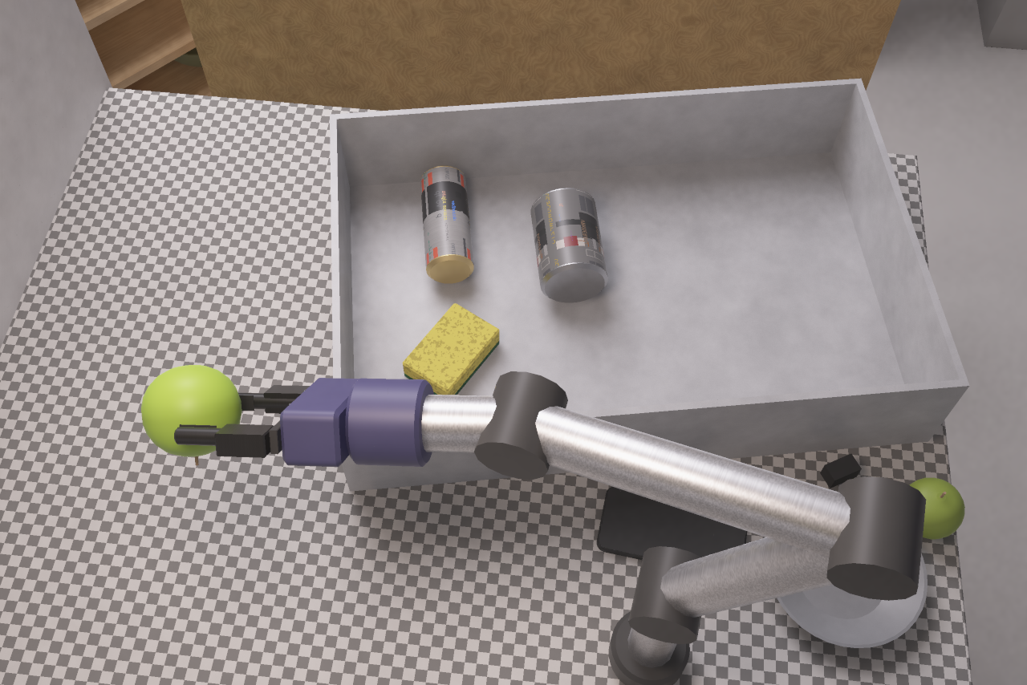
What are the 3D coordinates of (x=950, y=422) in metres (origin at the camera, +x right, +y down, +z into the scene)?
(0.776, 0.142, 1.966)

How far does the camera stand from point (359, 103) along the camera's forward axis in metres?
1.830

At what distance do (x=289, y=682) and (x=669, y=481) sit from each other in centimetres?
47.4

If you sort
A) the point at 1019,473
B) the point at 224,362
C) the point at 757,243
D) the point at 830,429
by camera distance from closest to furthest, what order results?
the point at 830,429, the point at 224,362, the point at 757,243, the point at 1019,473

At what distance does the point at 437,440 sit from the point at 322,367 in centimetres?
42.6

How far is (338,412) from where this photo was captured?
30.86 inches

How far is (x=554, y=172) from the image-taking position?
1333mm

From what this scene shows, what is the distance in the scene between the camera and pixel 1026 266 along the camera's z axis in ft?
7.029

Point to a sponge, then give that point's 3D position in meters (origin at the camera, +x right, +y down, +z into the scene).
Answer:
(452, 350), at (-0.065, 0.009, 1.170)

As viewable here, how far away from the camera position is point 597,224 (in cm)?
122.5

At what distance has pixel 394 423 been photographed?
78.8 cm

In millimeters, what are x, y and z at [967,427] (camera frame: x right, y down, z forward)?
(804, 150, 1962)

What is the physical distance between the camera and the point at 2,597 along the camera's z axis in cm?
106.1

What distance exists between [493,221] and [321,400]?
1.755ft

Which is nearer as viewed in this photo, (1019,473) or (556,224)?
(556,224)

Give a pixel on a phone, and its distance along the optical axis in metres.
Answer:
[659,527], 1.092 metres

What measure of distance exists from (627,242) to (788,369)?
235 millimetres

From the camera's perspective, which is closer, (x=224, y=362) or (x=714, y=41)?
(x=224, y=362)

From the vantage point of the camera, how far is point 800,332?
1.217 meters
